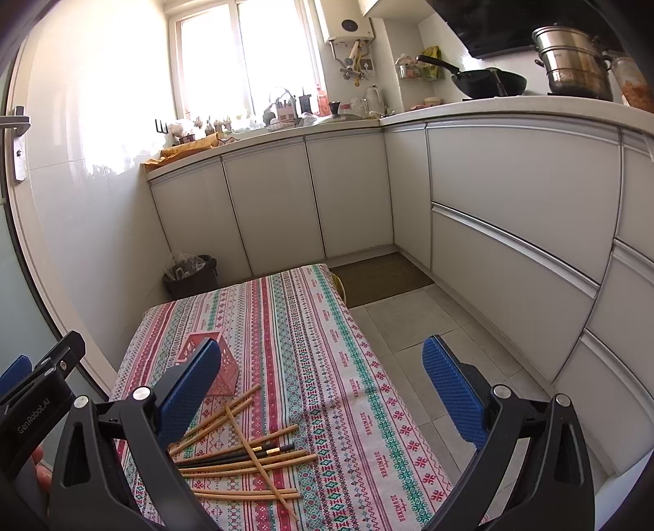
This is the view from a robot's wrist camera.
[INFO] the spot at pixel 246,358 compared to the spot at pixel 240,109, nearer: The spot at pixel 246,358.
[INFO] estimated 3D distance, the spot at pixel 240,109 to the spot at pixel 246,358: 1.679 meters.
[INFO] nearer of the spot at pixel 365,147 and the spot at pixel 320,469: The spot at pixel 320,469.
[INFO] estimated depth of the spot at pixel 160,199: 1.011 meters.
